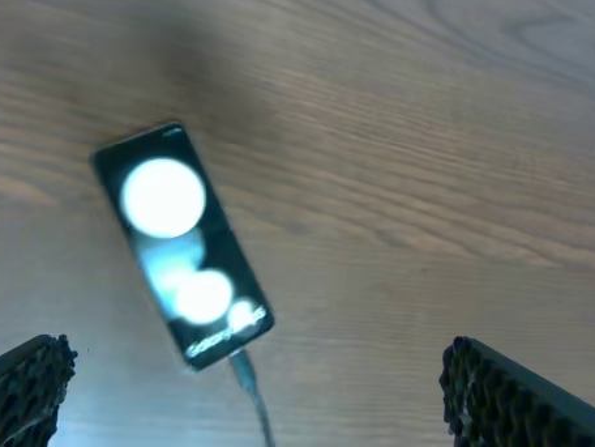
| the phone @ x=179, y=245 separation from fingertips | 203 mm |
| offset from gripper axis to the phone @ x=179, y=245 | left: 53 mm; down: 76 mm |
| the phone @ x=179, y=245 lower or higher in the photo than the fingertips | higher |
